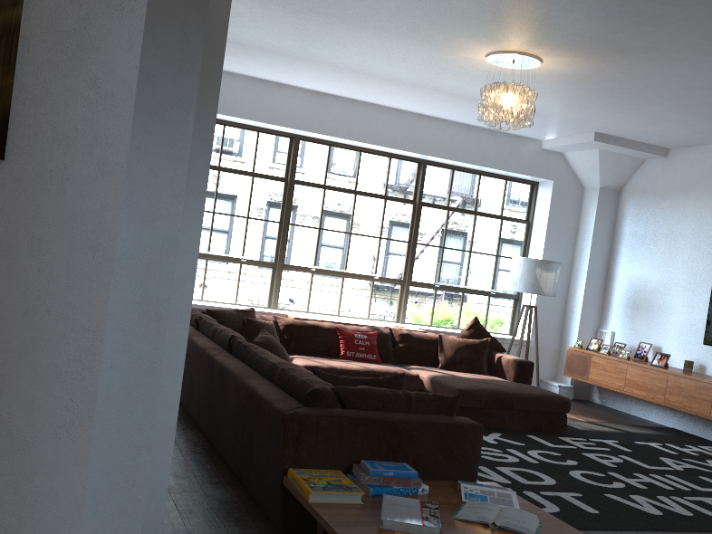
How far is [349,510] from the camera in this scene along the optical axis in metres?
3.17

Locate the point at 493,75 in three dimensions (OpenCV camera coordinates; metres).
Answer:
(1.16, -1.62, 6.87)

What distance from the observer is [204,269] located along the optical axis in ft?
28.1

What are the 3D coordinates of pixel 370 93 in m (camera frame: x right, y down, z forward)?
(0.15, -1.77, 8.26)

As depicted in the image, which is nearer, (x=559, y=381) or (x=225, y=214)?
(x=225, y=214)

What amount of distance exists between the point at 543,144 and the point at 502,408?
3.90 meters

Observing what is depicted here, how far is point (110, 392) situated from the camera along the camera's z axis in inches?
102

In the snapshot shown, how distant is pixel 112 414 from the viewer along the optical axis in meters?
2.61

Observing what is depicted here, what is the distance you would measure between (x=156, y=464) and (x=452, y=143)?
6522mm

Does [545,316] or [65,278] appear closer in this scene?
[65,278]

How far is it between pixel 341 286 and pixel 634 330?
3357mm

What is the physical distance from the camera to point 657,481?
18.5ft

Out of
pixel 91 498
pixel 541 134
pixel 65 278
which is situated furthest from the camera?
pixel 541 134

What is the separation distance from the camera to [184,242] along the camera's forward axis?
130 inches

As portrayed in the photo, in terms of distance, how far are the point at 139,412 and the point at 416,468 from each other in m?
1.61

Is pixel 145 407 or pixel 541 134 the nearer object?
pixel 145 407

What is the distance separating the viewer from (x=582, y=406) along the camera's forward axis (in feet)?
29.5

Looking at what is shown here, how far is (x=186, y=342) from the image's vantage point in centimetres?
333

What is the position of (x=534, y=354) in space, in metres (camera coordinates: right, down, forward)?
(2.16, 1.06, 9.69)

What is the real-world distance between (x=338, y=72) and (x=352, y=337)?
2.48 metres

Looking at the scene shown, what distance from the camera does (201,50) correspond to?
265 centimetres

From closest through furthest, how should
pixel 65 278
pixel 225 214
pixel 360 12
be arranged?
pixel 65 278 < pixel 360 12 < pixel 225 214

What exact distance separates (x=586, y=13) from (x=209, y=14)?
2735 mm
